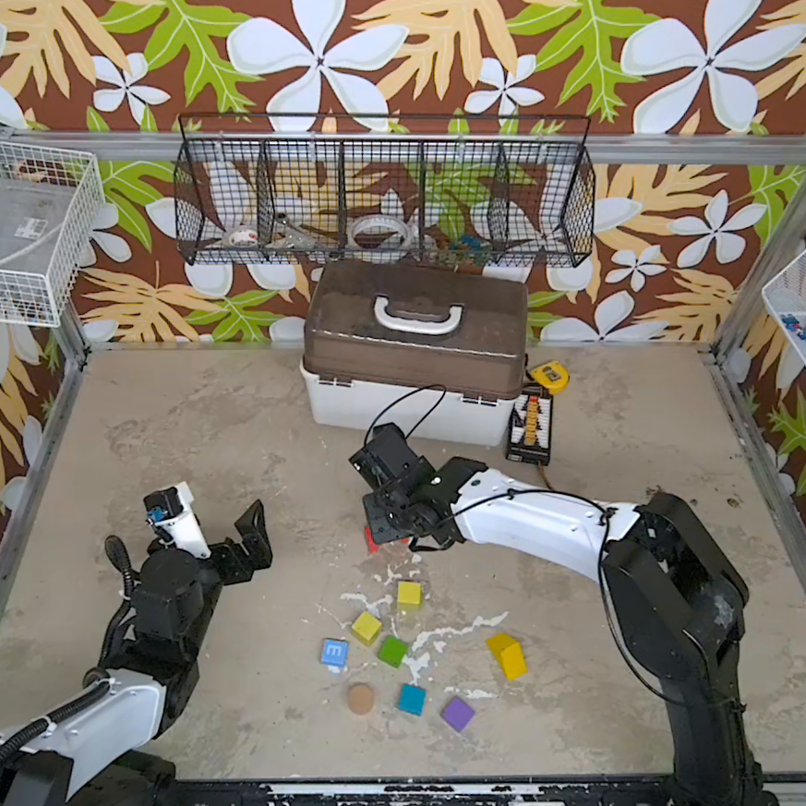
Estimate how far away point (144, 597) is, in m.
0.648
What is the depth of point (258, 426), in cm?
111.9
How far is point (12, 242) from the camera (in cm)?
86.5
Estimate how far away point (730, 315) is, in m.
1.210
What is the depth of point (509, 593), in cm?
93.9
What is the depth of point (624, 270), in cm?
114.0
